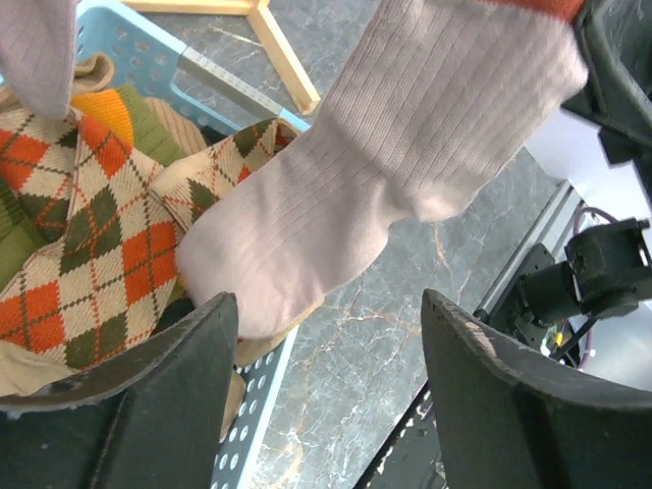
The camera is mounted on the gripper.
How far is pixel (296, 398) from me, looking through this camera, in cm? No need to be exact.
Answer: Approx. 34 centimetres.
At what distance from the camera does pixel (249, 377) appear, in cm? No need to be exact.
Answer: Approx. 28 centimetres.
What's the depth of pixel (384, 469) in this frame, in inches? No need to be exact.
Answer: Approx. 14 inches.
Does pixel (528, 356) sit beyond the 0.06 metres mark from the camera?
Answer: Yes.
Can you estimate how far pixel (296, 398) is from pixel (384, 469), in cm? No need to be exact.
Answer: Approx. 9 centimetres.
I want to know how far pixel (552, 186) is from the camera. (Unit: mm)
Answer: Approx. 703 millimetres.
